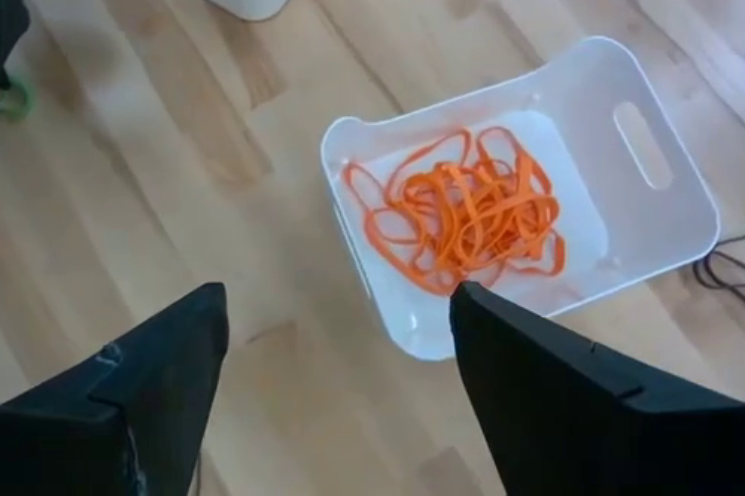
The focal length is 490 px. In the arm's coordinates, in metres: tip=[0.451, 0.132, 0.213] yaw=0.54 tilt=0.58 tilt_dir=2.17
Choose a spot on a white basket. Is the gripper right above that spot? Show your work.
White basket: at (636, 228)
Going straight down, the gripper lands at: (331, 326)
Gap right in the picture ~ 0.197 m
Gap up in the picture ~ 0.059 m
Picture right, in the arm's axes = (cos(yaw), sin(yaw)) = (cos(0.54), sin(0.54)) = (0.858, 0.514)
Picture up, in the arm's axes = (-sin(yaw), cos(yaw)) = (-0.514, 0.858)
Move = gap right * picture right + gap up * picture up = 0.197 * (0.858, 0.514) + 0.059 * (-0.514, 0.858) = (0.139, 0.152) m
Goal = tip + move = (0.451, 0.132) + (0.139, 0.152) = (0.590, 0.284) m
Length of the move = sqrt(0.139**2 + 0.152**2) = 0.206 m
Lined up (within 0.02 m)? 0.206 >= 0.02, so no
